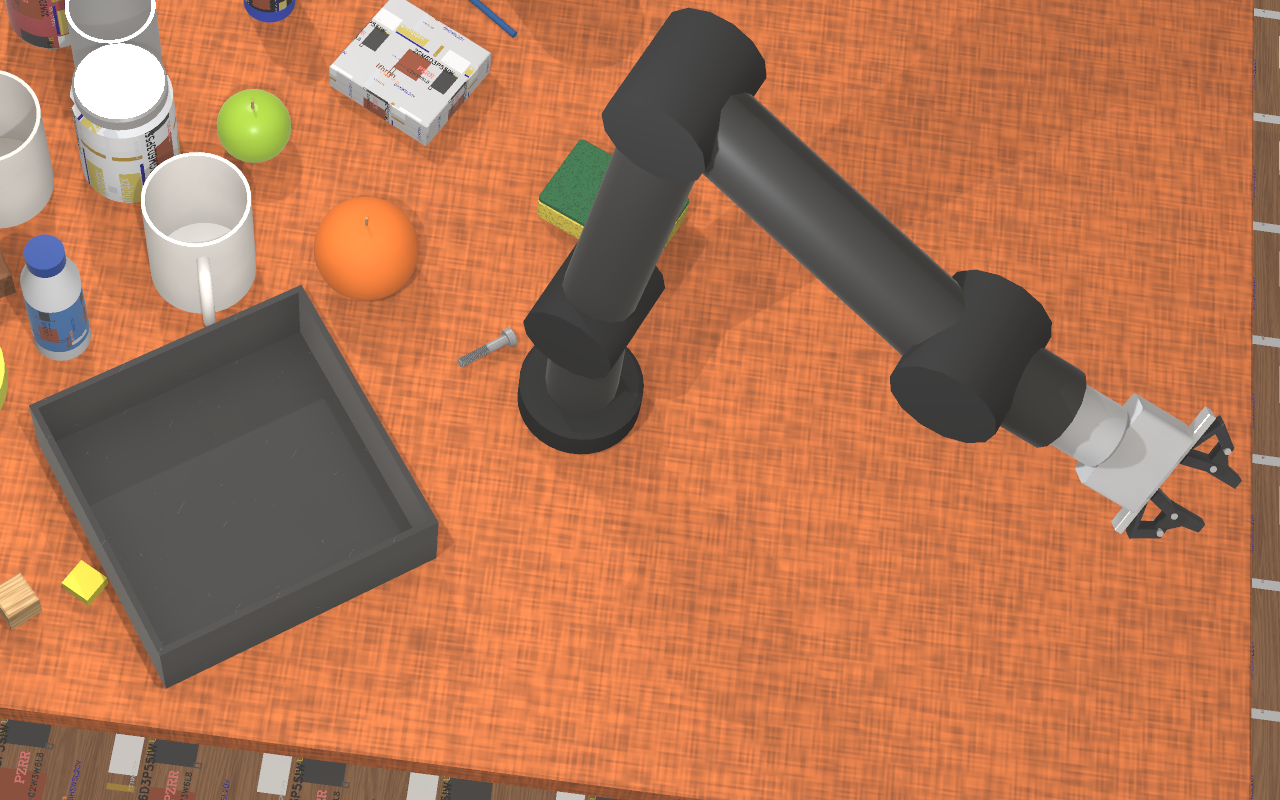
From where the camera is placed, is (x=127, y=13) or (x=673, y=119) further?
(x=127, y=13)

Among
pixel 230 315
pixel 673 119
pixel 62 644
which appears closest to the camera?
pixel 673 119

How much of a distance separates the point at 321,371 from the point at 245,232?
0.427 feet

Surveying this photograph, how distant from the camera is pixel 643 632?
2.062m

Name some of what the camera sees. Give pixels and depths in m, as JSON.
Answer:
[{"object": "block", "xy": [18, 601], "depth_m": 1.998}, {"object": "jar", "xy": [122, 118], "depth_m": 2.074}]

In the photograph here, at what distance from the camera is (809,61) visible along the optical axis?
7.568 feet

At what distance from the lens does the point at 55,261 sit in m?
2.003

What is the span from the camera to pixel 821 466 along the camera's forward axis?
7.015ft

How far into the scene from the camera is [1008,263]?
223.7 centimetres

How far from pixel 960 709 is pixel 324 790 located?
2.955ft

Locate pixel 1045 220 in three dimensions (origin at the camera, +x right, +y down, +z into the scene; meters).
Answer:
(0.341, -0.151, 2.258)

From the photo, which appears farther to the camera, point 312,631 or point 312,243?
point 312,243

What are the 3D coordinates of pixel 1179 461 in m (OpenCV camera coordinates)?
(0.350, 0.040, 1.742)

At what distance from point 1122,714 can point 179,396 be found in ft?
2.540

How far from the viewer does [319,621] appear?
2.042m

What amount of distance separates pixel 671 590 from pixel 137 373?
0.443 meters

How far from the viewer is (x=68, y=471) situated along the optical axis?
2.002 metres

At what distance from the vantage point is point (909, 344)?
168.8 centimetres
